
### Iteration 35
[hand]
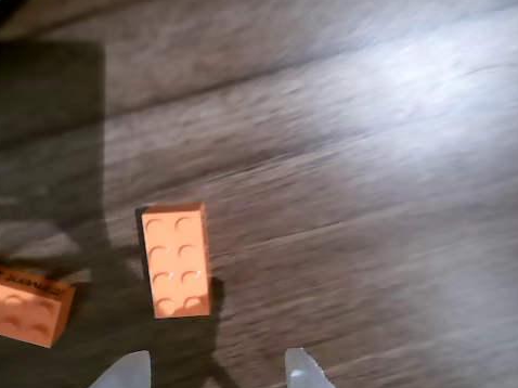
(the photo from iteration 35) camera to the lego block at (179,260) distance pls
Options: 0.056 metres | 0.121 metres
0.121 metres

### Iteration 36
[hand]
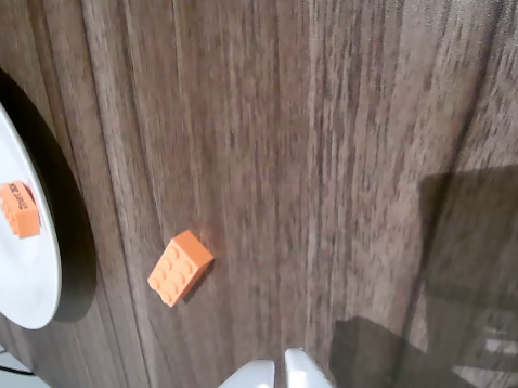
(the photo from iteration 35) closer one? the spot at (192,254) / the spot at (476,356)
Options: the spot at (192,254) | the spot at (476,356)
the spot at (192,254)
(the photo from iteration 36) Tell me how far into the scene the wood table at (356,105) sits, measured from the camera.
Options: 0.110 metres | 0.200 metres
0.110 metres

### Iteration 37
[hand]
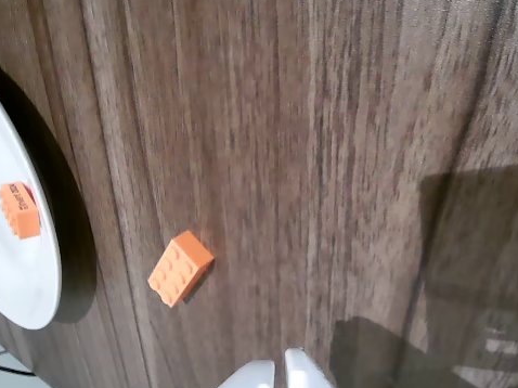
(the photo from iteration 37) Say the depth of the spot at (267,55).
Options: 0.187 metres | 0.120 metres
0.120 metres
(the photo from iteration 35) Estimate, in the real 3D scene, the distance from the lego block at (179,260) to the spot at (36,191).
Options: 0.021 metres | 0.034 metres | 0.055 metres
0.055 metres
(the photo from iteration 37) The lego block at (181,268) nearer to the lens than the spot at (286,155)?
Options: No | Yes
No
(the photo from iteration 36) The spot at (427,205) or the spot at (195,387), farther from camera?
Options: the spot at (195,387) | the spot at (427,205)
the spot at (195,387)
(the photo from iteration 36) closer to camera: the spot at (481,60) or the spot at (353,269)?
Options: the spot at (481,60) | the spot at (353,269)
the spot at (481,60)
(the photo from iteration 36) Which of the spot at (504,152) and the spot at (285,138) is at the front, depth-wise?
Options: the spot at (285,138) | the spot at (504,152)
the spot at (504,152)
